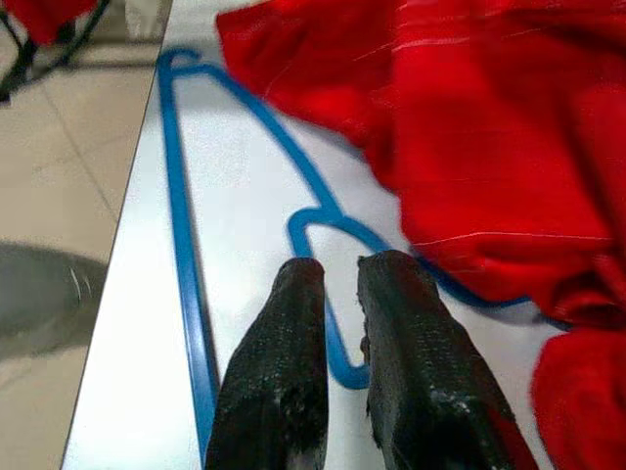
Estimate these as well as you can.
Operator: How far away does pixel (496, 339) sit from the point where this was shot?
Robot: About 14.2 cm.
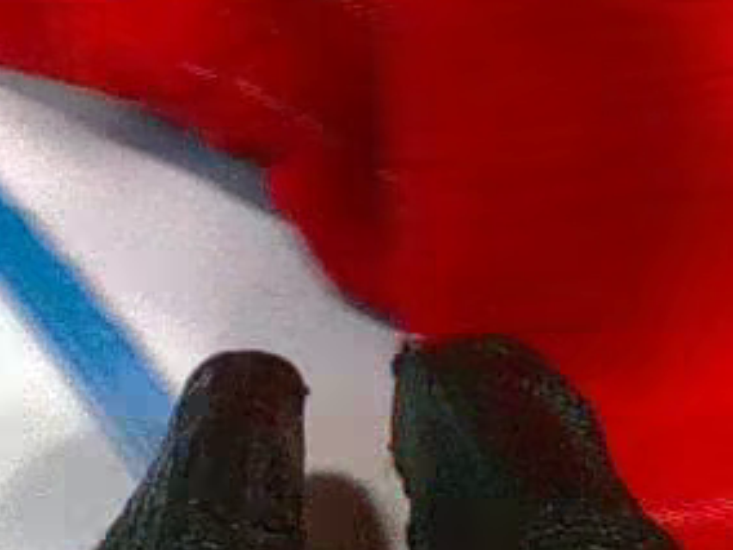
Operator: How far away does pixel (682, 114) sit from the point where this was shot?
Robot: About 10.1 cm.
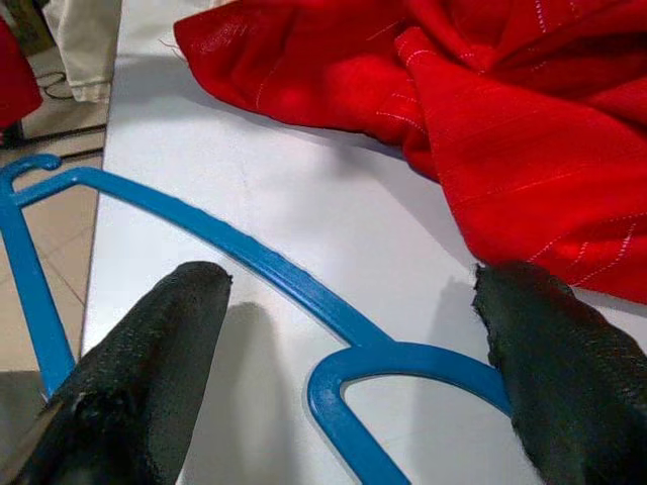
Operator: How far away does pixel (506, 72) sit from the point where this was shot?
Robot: About 11.9 cm.
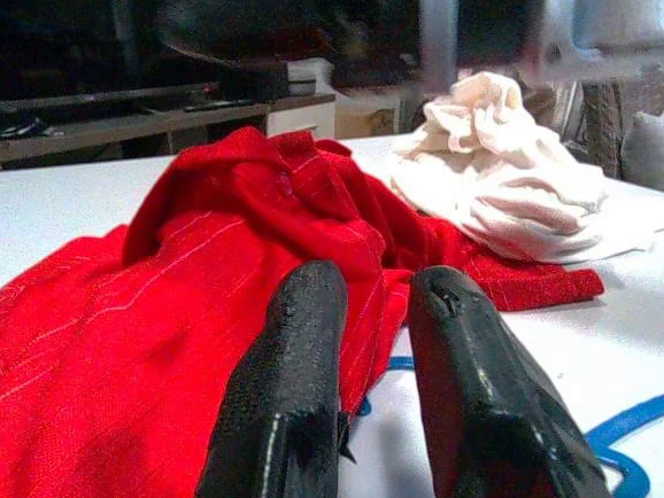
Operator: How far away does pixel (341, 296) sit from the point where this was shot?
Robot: About 9.2 cm.
